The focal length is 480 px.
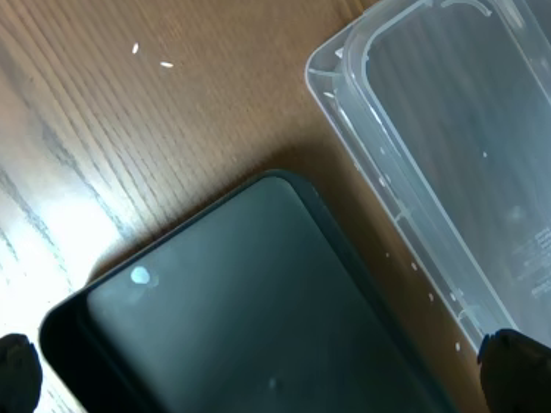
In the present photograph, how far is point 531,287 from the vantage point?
34.0cm

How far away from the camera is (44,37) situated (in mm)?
283

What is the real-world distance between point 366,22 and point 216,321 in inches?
8.62

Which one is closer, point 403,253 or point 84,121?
point 84,121

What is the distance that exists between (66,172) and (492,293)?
29.8cm

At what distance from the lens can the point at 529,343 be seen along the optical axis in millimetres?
86

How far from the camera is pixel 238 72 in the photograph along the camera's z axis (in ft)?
0.976

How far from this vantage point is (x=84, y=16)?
0.283 metres

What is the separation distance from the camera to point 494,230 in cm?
33.0

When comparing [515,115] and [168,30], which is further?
[515,115]

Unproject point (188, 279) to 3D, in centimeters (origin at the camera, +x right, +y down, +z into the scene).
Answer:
(-5.8, 4.9, 32.0)

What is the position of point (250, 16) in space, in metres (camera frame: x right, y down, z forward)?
(-0.016, -0.118, 0.292)

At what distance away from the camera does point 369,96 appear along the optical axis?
1.005 ft

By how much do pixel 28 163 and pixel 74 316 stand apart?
0.106 metres

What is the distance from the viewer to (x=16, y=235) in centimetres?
30.5

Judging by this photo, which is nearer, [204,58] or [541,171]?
[204,58]

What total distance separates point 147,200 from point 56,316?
101 mm

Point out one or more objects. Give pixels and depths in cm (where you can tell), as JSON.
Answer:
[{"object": "clear tub", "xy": [517, 144]}, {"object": "black tray", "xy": [253, 343], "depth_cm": 33.2}]
